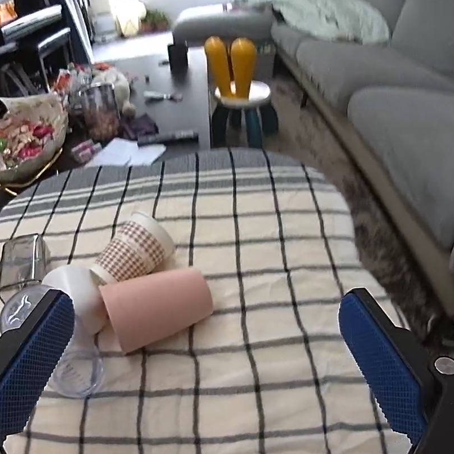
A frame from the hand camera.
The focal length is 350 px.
| the pink cup at (149, 308) width (real) | 2.6 inches |
| farther object (the pink cup at (149, 308) | the plaid-pattern cup at (140, 247)) | the plaid-pattern cup |
